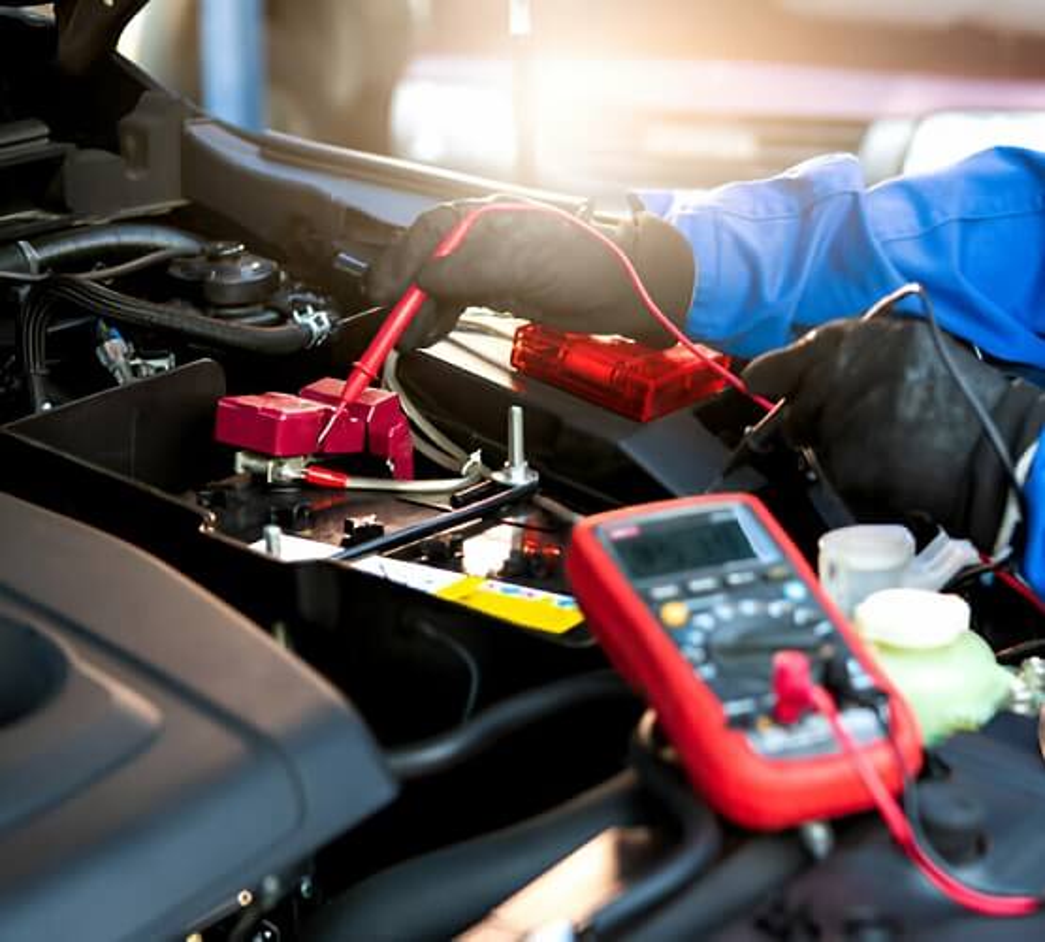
[request] Please tell me the depth of the rubber hose at (179, 319) as seen from the camera. No need to be exact.
[reply] approx. 4 feet
[request] Is the digital multimeter's width under 0.23 feet?
[reply] nope
